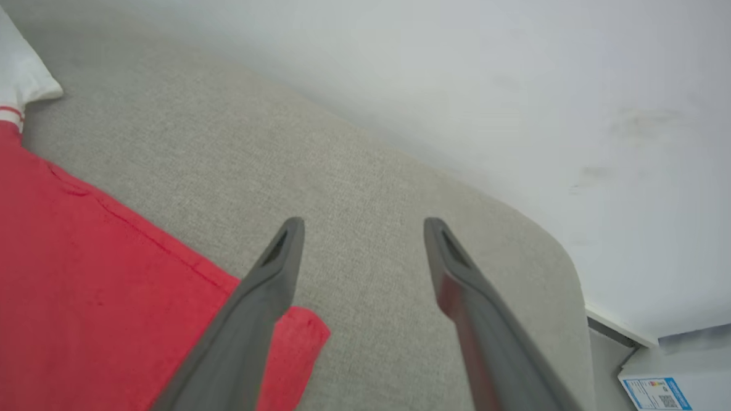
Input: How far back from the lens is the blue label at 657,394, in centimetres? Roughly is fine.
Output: 62 centimetres.
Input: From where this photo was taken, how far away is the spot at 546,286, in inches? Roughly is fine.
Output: 13 inches.
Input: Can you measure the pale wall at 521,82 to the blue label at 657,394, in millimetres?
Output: 750 millimetres.
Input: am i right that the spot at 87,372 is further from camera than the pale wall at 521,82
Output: No.
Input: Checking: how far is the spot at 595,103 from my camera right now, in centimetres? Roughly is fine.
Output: 39 centimetres.
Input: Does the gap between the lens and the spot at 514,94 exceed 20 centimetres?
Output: Yes.
